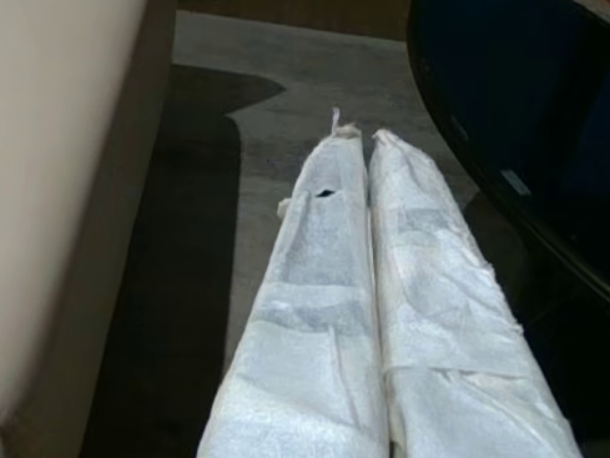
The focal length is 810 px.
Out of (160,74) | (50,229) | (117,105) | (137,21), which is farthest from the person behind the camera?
(160,74)

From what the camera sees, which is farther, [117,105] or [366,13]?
[366,13]

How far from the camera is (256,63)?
146.4cm

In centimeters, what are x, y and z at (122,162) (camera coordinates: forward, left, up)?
(66.8, 15.3, 5.5)

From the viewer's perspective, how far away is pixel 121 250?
72.1cm

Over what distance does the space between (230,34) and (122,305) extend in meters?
0.724

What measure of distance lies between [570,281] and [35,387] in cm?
32.0

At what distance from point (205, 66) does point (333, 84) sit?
232 millimetres

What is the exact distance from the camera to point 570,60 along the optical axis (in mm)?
717

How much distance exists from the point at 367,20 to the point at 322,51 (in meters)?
0.190

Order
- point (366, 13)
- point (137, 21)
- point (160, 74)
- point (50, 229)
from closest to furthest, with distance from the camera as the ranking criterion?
point (50, 229)
point (137, 21)
point (160, 74)
point (366, 13)

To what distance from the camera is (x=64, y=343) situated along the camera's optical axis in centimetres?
47.7

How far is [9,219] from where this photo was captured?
0.460m

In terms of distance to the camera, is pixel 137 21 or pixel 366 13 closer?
pixel 137 21

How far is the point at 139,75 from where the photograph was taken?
69.3cm

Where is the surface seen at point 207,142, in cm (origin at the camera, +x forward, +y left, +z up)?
(126.5, 15.6, 13.5)

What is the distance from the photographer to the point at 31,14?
0.621m

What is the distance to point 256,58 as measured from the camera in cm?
147.9

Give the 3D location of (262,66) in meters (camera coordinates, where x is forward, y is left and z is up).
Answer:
(1.459, 0.081, 0.294)

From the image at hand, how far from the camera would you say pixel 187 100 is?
1.341 meters

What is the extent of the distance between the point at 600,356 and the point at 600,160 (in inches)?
10.33

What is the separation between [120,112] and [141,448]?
397mm

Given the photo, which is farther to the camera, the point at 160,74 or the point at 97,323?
the point at 160,74
